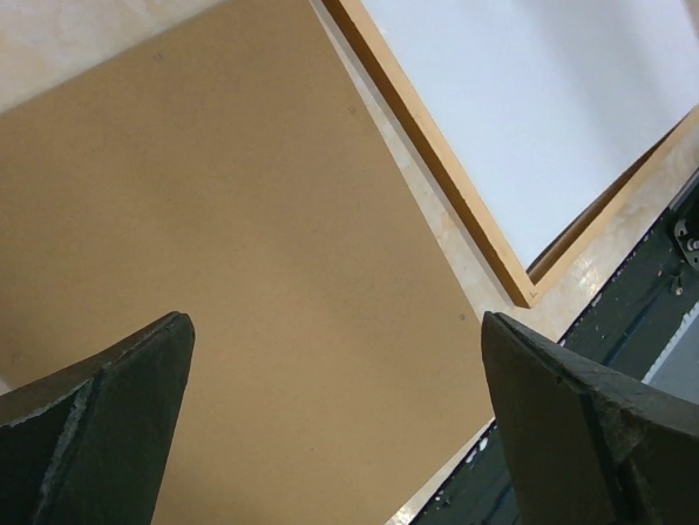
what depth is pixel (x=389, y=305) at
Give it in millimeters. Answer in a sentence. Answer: Pixel (x=389, y=305) appears at a camera distance of 414 mm.
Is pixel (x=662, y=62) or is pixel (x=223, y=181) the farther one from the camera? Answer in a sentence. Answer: Of pixel (x=662, y=62) and pixel (x=223, y=181), the one with the larger depth is pixel (x=662, y=62).
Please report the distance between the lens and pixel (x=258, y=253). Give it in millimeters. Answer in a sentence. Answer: The distance from the camera to pixel (x=258, y=253) is 363 mm.
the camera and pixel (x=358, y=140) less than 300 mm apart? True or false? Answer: False.
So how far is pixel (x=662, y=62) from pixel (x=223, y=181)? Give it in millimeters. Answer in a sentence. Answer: The 3D distance between pixel (x=662, y=62) and pixel (x=223, y=181) comes to 480 mm.
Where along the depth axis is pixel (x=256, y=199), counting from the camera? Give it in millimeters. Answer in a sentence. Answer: The range from the camera to pixel (x=256, y=199) is 359 mm.
